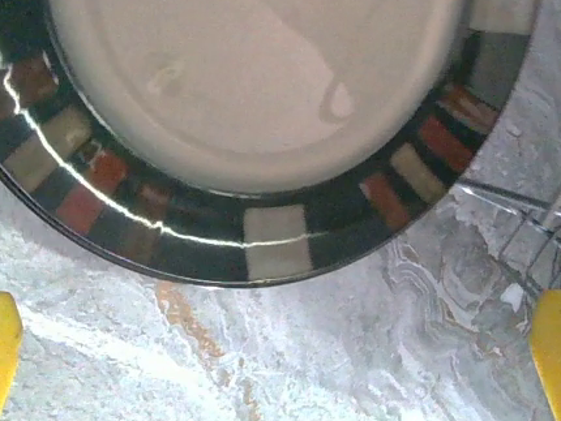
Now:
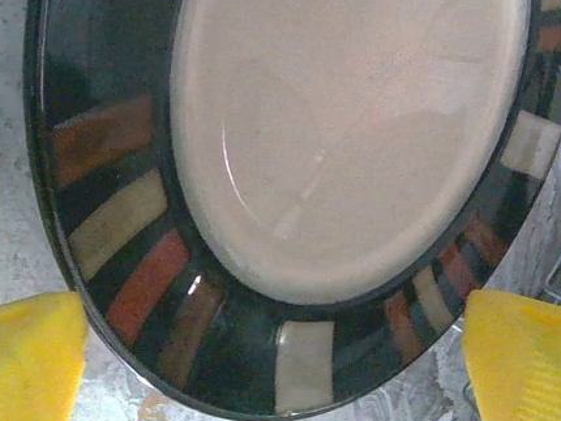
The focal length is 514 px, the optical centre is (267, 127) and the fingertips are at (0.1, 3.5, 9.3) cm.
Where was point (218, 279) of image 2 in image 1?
[163, 184]
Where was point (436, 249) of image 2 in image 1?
[414, 125]
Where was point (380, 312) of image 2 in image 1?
[355, 189]
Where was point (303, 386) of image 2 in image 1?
[277, 258]
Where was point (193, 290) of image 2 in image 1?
[139, 193]
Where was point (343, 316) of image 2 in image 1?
[313, 197]
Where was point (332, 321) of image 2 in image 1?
[300, 203]
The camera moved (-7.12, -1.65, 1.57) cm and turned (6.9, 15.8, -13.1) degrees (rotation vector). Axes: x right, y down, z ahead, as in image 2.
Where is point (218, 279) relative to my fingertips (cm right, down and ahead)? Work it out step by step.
Match in image 1: (163, 184)
Lens distortion: small
Corrected for the turn = (163, 184) rotated by (-6.9, -15.8, 13.1) degrees = (-20, 211)
Disparity in x = -20 - 218 = -238 px
Pixels from centre = -20 - 267 = -287 px
Depth = (focal length * move right - pixels from centre * move ahead) / disparity = (514 * (-7.12) - (-287) * 1.57) / (-238) = (-3659.68 - (-450.59)) / (-238) = -3209.09 / (-238) = 13.5 cm
Right of the camera = (x - centre x) * depth / focal length = (218 - 267) * 13.5 / 514 = -1.3 cm
Down from the camera = (y - centre y) * depth / focal length = (279 - 127) * 13.5 / 514 = 4.0 cm
Offset = (right, down, depth) - fingertips = (-1.3, 4.0, 13.5) - (0.1, 3.5, 9.3) = (-1.4, 0.5, 4.2) cm
Is that point where the fingertips would close? no
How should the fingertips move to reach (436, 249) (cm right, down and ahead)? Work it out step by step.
Match in image 1: (414, 125)
Lens distortion: small
Corrected for the turn = (414, 125) rotated by (-6.9, -15.8, 13.1) degrees = (260, 203)
Disparity in x = 260 - 436 = -176 px
Pixels from centre = 260 - 267 = -7 px
Depth = (focal length * move right - pixels from centre * move ahead) / disparity = (514 * (-7.12) - (-7) * 1.57) / (-176) = (-3659.68 - (-10.99)) / (-176) = -3648.69 / (-176) = 20.7 cm
Right of the camera = (x - centre x) * depth / focal length = (436 - 267) * 20.7 / 514 = 6.8 cm
Down from the camera = (y - centre y) * depth / focal length = (249 - 127) * 20.7 / 514 = 4.9 cm
Offset = (right, down, depth) - fingertips = (6.8, 4.9, 20.7) - (0.1, 3.5, 9.3) = (6.7, 1.4, 11.4) cm
Is that point where the fingertips would close? no
